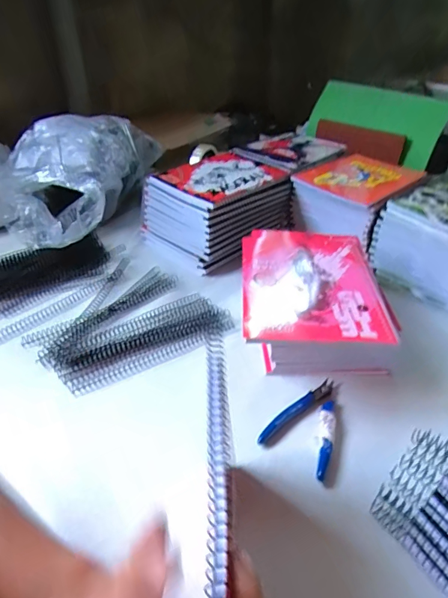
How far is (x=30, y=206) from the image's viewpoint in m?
0.642

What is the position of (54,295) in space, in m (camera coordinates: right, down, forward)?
(-0.243, -0.005, 0.582)

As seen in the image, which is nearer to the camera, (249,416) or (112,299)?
(249,416)

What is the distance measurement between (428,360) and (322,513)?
14.06 inches

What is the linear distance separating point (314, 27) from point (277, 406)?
1573 mm

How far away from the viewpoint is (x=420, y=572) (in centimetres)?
31.1

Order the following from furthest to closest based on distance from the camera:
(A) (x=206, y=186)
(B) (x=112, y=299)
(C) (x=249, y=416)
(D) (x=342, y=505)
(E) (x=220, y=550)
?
(A) (x=206, y=186), (B) (x=112, y=299), (C) (x=249, y=416), (D) (x=342, y=505), (E) (x=220, y=550)

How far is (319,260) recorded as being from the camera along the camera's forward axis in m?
0.495

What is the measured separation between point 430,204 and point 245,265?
331mm

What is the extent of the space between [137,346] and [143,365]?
29 millimetres

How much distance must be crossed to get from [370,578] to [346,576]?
1.8 centimetres

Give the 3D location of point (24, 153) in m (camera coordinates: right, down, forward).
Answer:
(-0.304, -0.221, 0.617)

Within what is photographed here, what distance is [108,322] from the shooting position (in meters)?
0.543

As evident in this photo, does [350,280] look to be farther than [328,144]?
No

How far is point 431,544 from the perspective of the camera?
309 mm

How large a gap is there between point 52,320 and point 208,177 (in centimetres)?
33.4

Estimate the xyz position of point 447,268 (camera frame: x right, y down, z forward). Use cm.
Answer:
(31.0, -4.2, 56.2)

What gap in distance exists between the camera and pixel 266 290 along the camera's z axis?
445 millimetres

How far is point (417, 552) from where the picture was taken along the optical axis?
321 millimetres

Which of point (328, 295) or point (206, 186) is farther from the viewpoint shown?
point (206, 186)

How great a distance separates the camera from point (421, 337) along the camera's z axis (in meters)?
0.610

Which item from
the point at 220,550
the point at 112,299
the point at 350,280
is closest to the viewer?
the point at 220,550

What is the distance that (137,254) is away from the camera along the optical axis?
673mm
